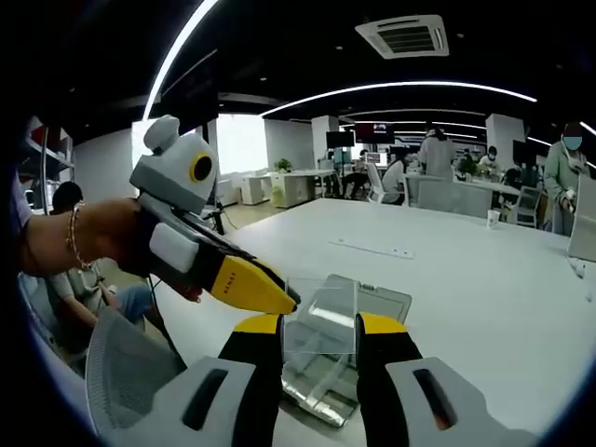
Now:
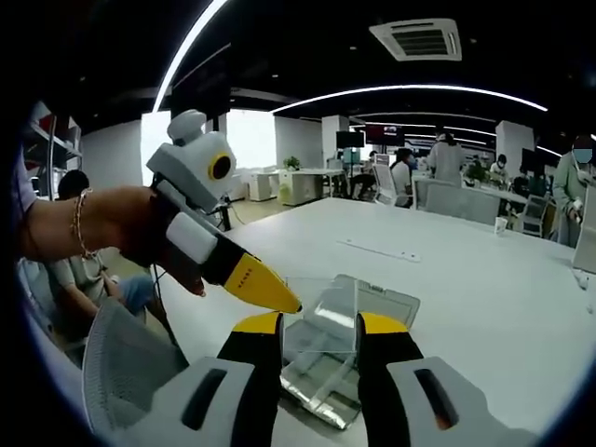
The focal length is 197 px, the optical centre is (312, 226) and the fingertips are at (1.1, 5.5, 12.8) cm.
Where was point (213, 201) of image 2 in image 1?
[201, 204]
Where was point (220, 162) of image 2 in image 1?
[200, 162]
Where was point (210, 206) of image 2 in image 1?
[199, 210]
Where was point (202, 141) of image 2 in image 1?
[178, 146]
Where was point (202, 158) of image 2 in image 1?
[180, 163]
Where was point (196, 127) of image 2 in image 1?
[170, 133]
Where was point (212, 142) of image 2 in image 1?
[188, 144]
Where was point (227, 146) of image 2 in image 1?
[206, 147]
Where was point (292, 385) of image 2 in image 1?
[290, 385]
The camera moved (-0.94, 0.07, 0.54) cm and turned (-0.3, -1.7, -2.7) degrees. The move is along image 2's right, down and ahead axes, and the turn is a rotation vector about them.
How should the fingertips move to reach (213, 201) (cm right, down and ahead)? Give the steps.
In image 1: (201, 204)
Lens distortion: too large to triangulate
Depth by eye ≈ 17.4 cm
Right of the camera ≈ -9.7 cm
Down from the camera ≈ -2.5 cm
From the fingertips = (right, down, depth) - fingertips = (-9.7, -2.5, 17.4) - (1.1, 5.5, 12.8) = (-10.8, -8.0, 4.6) cm
Between the fingers? no
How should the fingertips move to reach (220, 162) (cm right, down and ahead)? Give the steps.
In image 1: (200, 162)
Lens distortion: too large to triangulate
Depth by eye ≈ 15.4 cm
Right of the camera ≈ -8.2 cm
Down from the camera ≈ -5.7 cm
From the fingertips = (right, down, depth) - fingertips = (-8.2, -5.7, 15.4) - (1.1, 5.5, 12.8) = (-9.3, -11.2, 2.6) cm
Between the fingers? no
